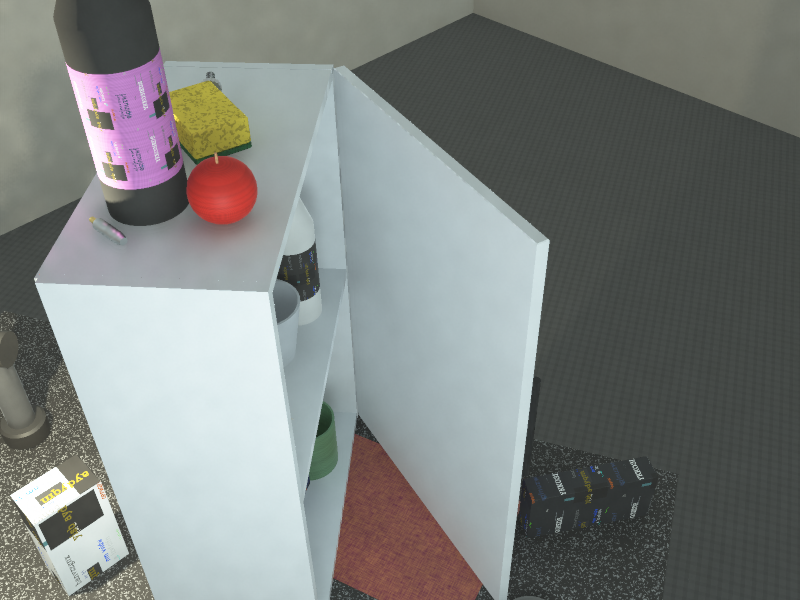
depth from camera for the box located at (587, 496)
I need it in inches. Leave out the unit.
Answer:
48.1
Estimate depth: the plug located at (108, 231). I need it in inches. Leave out the unit.
Answer:
31.0
What's nearer the camera in this picture, the sponge located at (208, 122) or the spot at (101, 466)?
Answer:
sponge located at (208, 122)
Please give distance of the sponge located at (208, 122) from the box located at (587, 496). I need it in inches. Leave out the unit.
Answer:
28.2
Which object has the greater depth, the spot at (528, 218) or the spot at (242, 345)?
Answer:
spot at (528, 218)
Need depth of the spot at (599, 349) from the camera. I need it in inches. Leave out the unit.
Answer:
109.9
